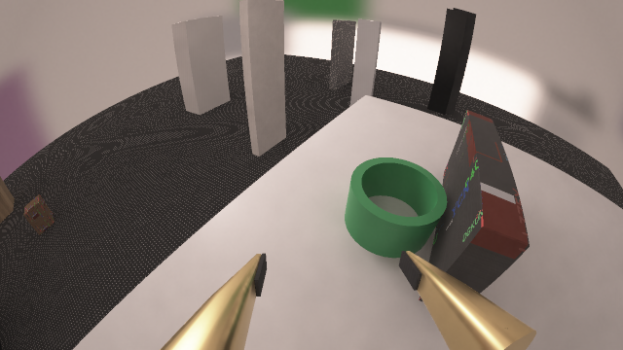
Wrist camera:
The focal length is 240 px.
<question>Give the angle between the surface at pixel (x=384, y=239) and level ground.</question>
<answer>Approx. 90°.</answer>
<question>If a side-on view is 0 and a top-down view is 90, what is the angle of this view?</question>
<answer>Approx. 39°.</answer>
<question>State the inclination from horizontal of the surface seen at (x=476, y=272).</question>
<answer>Approx. 90°.</answer>
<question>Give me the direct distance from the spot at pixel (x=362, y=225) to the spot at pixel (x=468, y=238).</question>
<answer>Approx. 97 mm.</answer>
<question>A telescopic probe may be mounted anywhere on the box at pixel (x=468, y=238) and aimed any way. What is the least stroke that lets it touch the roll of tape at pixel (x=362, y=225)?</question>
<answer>Approx. 6 mm.</answer>
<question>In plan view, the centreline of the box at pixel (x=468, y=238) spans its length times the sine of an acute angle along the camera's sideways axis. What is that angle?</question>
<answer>Approx. 28°.</answer>
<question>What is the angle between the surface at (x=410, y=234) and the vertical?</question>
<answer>Approx. 0°.</answer>
